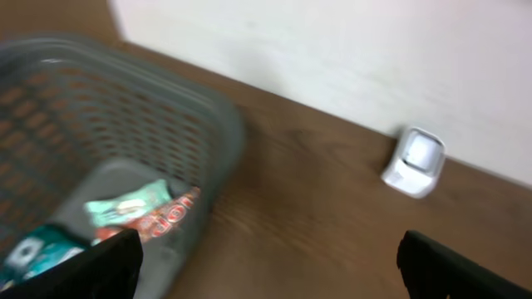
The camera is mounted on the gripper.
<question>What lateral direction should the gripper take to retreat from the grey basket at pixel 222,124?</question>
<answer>right</answer>
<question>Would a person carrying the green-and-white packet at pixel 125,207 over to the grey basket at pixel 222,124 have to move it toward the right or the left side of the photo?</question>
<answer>right</answer>
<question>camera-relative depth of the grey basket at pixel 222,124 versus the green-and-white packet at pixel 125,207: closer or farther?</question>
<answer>closer</answer>
